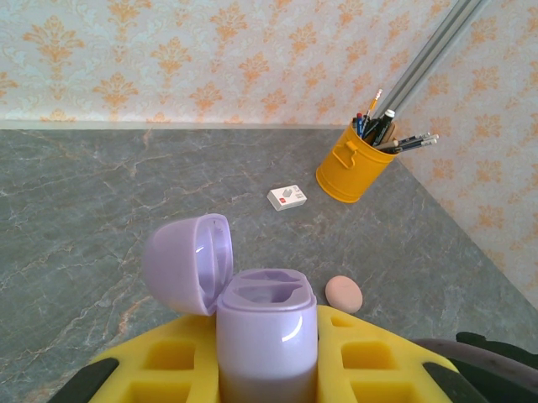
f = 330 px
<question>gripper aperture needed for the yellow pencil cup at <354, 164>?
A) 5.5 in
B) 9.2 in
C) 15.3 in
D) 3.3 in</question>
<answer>D</answer>
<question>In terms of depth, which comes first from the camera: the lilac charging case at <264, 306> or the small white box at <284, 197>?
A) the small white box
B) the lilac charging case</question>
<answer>B</answer>
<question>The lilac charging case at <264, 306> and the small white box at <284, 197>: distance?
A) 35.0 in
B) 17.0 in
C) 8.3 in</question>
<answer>B</answer>
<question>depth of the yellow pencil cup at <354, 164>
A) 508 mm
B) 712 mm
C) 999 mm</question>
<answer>A</answer>
